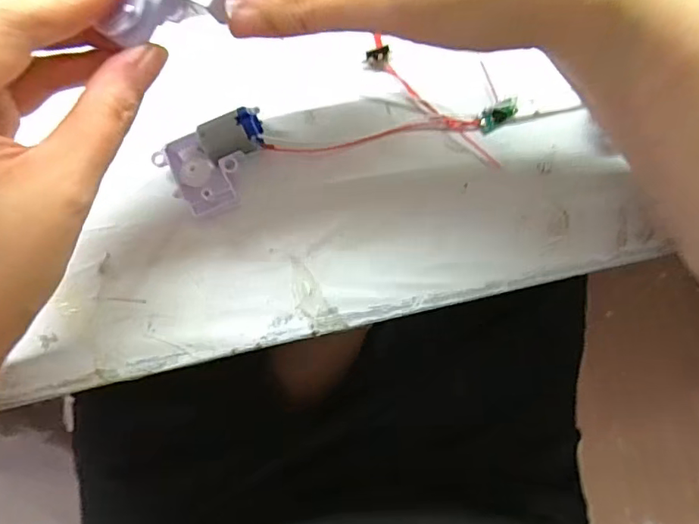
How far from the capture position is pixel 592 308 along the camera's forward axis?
958 mm

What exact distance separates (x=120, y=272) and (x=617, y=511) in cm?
97.5

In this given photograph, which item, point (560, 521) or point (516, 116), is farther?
point (560, 521)

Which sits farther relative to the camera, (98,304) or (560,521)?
(560,521)

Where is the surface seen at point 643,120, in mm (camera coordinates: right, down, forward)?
(104, -50, 184)

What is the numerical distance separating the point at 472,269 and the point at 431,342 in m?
0.166

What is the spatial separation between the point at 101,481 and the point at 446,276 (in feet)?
1.110

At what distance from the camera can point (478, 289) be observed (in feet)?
0.779

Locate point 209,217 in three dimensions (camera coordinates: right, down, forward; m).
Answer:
(-0.065, -0.021, 0.241)

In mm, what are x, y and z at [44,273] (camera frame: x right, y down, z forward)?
(-104, 4, 177)

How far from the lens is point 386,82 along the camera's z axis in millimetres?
246

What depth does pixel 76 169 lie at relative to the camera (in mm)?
168

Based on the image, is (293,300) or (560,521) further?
(560,521)

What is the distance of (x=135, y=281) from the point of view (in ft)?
0.789

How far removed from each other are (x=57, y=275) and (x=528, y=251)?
196mm

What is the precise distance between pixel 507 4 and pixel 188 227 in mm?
163

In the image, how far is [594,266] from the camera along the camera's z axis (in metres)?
0.239

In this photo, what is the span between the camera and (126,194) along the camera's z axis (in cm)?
24.4

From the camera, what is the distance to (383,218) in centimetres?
24.1

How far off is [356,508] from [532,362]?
0.171m

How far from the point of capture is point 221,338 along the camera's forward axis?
237mm
